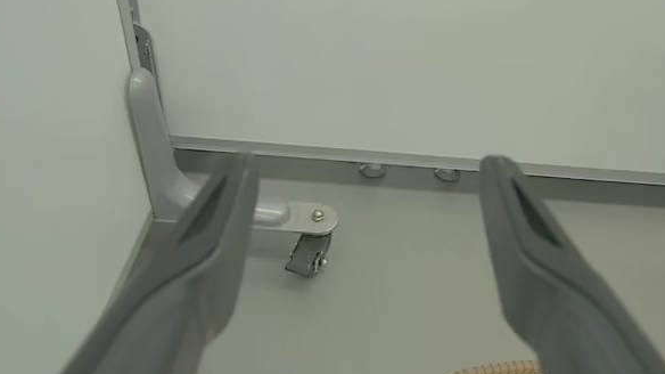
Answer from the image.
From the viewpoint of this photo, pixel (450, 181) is 0.816 metres away.
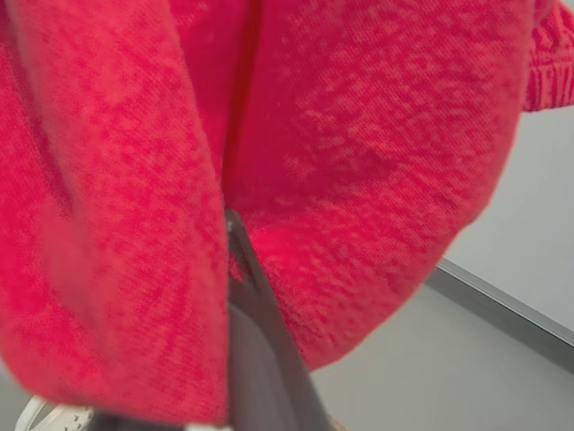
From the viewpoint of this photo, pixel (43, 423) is 0.367 metres away.
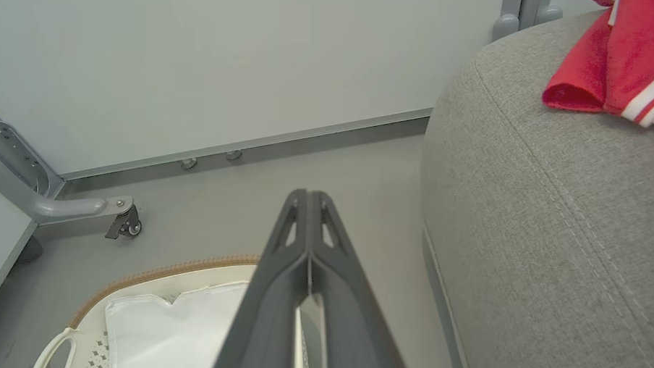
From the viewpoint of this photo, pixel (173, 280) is 0.455 metres away.
